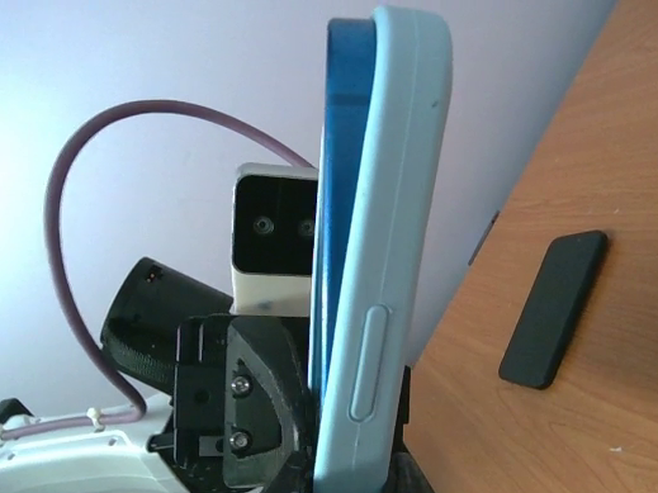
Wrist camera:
### Tell me the distance between the camera and the small black block. Answer in millimetres. Number only.
427

### Tell me the actual length of the small black block. Answer in millimetres. Number only.
147

